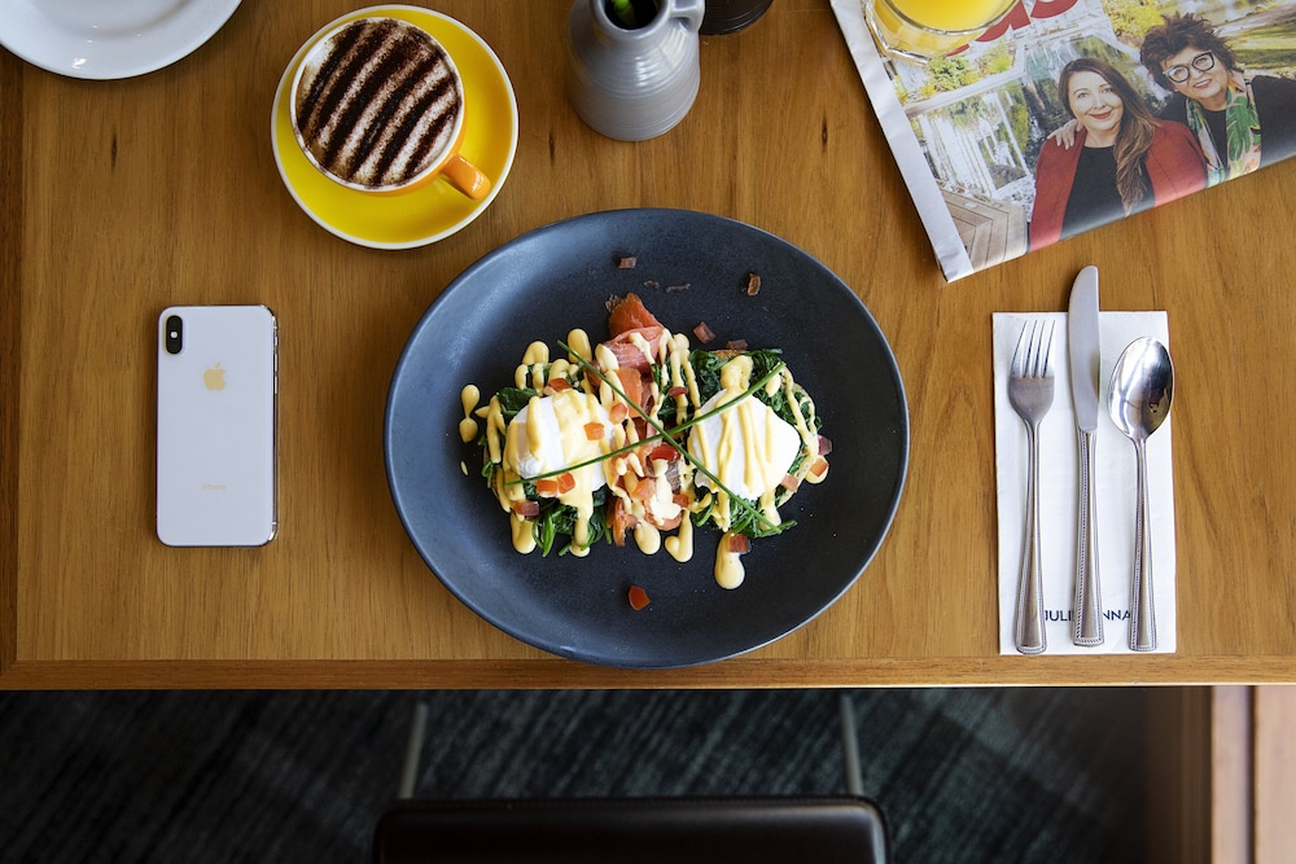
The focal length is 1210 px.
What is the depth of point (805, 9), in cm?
74.2
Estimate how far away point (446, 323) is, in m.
0.713
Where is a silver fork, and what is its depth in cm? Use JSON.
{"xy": [1032, 412], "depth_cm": 72.7}
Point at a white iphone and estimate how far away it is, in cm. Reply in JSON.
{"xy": [217, 425], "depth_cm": 72.1}
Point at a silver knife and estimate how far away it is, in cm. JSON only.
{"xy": [1087, 451], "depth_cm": 72.7}
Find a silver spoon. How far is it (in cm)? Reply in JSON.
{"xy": [1141, 422], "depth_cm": 72.5}
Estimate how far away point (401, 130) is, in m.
0.676
